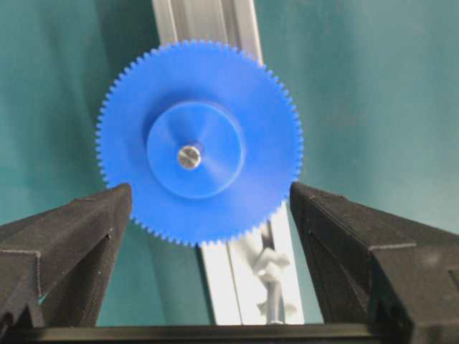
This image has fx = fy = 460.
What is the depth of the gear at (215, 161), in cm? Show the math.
True size: about 12.2 cm
Opposite edges: (136, 60), (262, 221)
Apparent size = sqrt((262 - 136)^2 + (221 - 60)^2) = 204 px
Depth = focal length * true size / apparent size = 460 * 12.2 / 204 = 27.5 cm
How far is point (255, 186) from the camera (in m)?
0.273
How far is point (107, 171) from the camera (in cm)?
28.4
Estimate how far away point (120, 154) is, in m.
0.279
